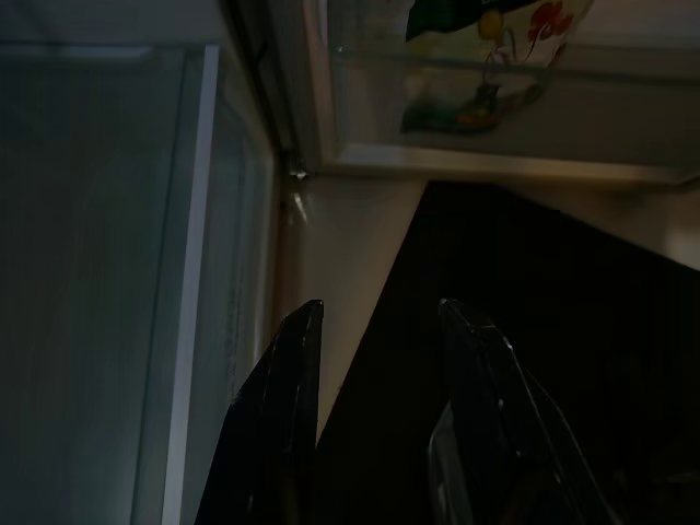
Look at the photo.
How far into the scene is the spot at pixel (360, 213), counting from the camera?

~24.3 inches

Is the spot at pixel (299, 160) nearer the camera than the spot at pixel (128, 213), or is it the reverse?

the spot at pixel (128, 213)

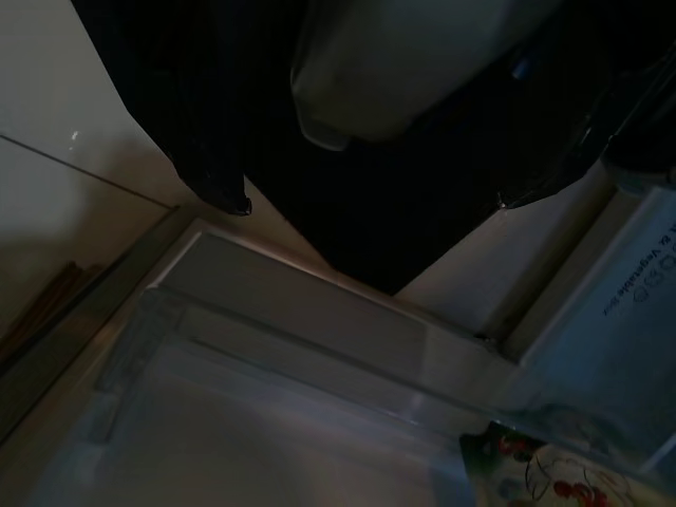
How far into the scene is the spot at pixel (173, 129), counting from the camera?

~3.2 inches

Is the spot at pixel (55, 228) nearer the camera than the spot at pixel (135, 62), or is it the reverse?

the spot at pixel (135, 62)

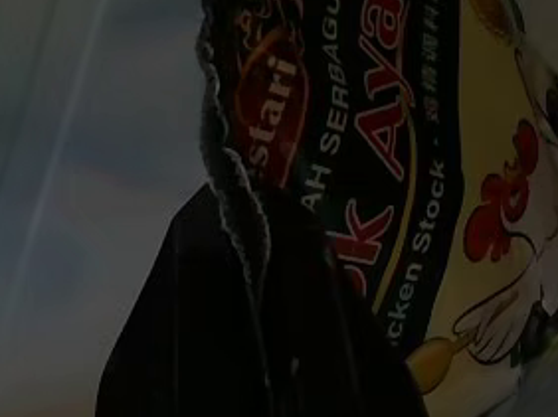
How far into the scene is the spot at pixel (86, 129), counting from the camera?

~9.4 inches

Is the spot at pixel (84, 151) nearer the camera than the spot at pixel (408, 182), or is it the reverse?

the spot at pixel (408, 182)

